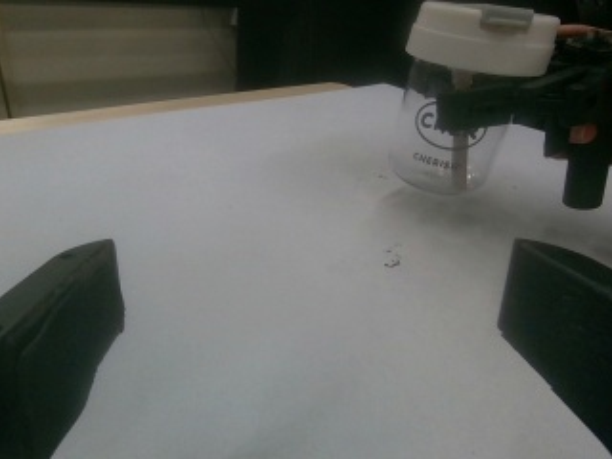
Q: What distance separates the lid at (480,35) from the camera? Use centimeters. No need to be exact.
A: around 24 cm
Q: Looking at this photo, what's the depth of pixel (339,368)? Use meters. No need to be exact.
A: around 0.18 m
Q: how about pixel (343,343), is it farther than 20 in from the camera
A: no
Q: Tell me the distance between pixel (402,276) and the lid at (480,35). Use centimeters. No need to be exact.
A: around 14 cm
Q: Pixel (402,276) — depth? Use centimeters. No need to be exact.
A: around 25 cm
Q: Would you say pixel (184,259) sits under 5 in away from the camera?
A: no
